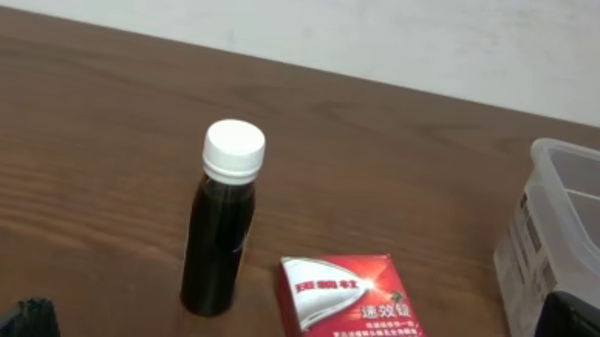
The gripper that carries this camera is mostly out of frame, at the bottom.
find the forward offset of the white cap at x=237, y=141 from the fingertips along the gripper's pointing direction
A. 14 cm
B. 7 cm
=> A
How far must I push the gripper forward so the fingertips line up with the bottle at x=223, y=211?
A. 25 cm
B. 14 cm
=> B
The bottle at x=223, y=211 left of the gripper?
A. Yes
B. No
=> A
lateral offset of the white cap at x=237, y=141 from the gripper fingers?
A. 2 cm right
B. 2 cm left
=> B
